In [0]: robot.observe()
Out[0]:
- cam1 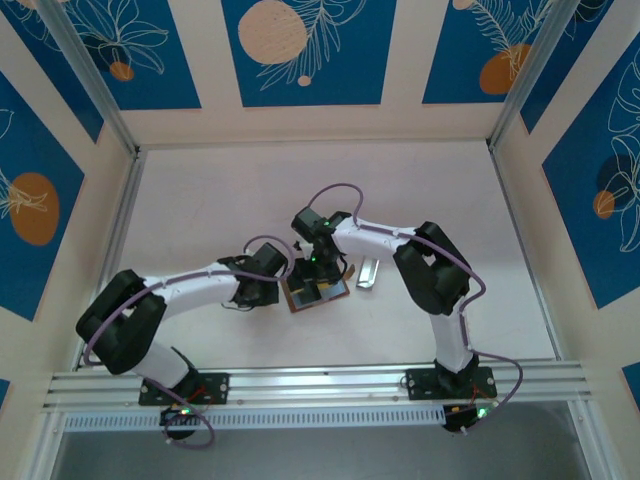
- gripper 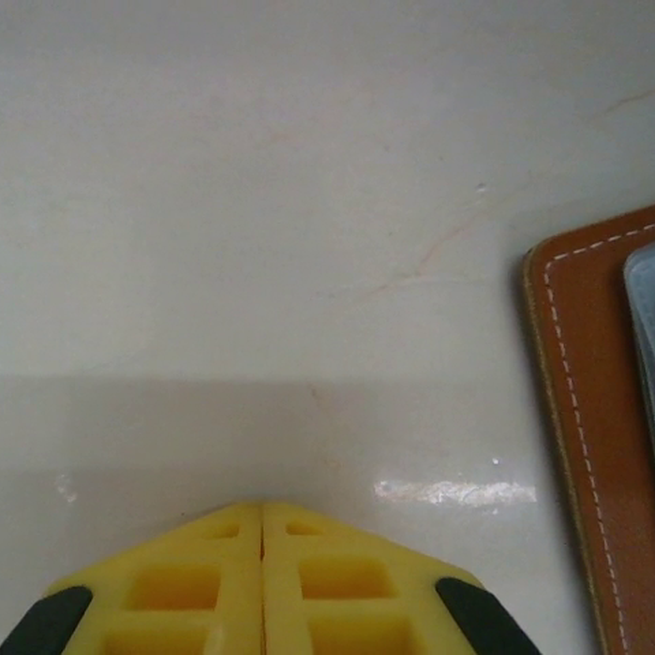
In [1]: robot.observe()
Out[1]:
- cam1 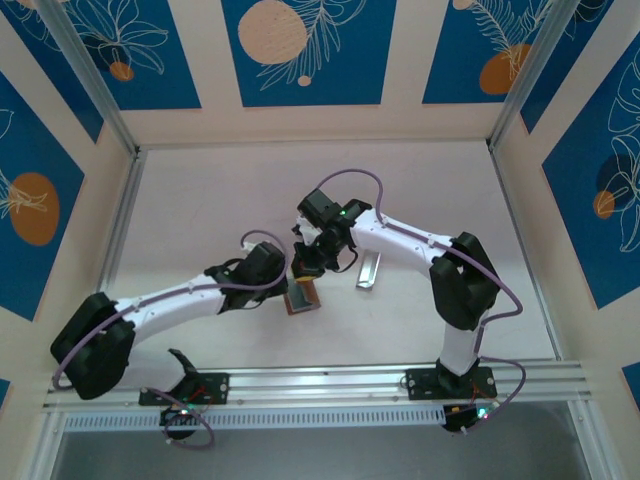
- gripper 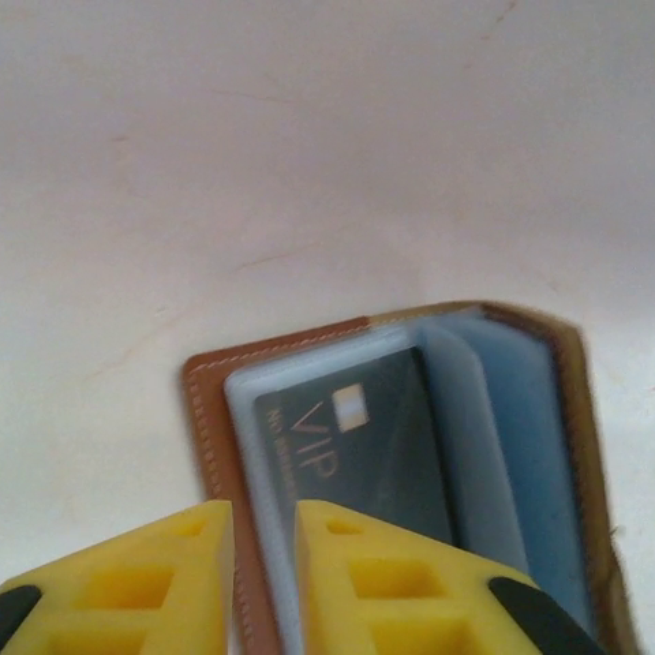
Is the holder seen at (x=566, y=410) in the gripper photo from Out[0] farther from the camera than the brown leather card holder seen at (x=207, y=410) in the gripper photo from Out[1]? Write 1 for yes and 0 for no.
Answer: 0
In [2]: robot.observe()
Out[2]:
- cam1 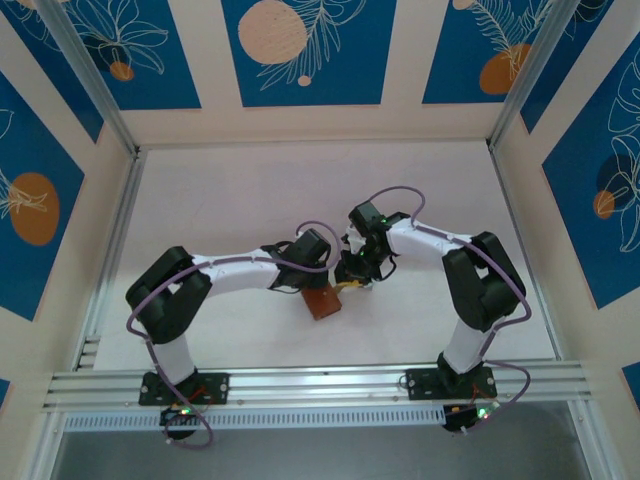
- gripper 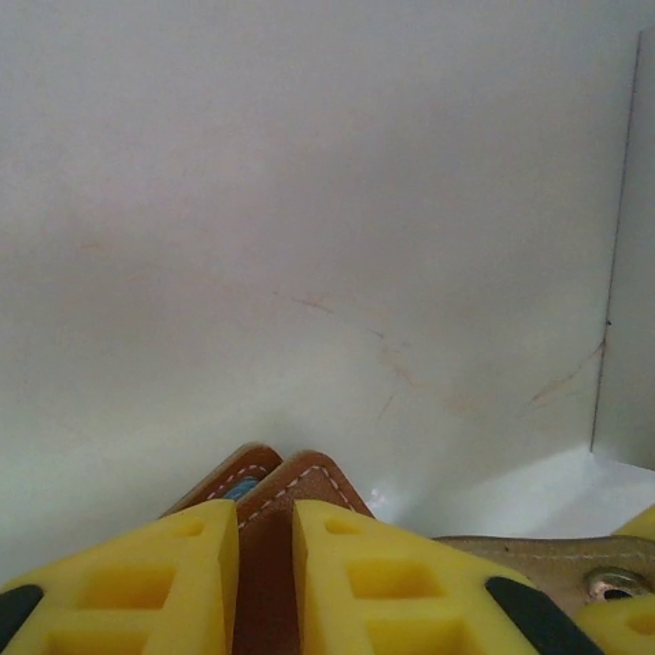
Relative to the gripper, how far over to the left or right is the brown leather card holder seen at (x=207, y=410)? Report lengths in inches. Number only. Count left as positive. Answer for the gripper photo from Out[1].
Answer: +0.6
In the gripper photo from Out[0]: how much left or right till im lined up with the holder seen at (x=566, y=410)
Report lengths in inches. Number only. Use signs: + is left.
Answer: -1.9
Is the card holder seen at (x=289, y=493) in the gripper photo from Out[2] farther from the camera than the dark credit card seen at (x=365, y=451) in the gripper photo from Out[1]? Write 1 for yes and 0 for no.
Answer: 0
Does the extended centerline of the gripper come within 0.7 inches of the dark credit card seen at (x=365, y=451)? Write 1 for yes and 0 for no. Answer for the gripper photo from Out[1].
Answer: 0
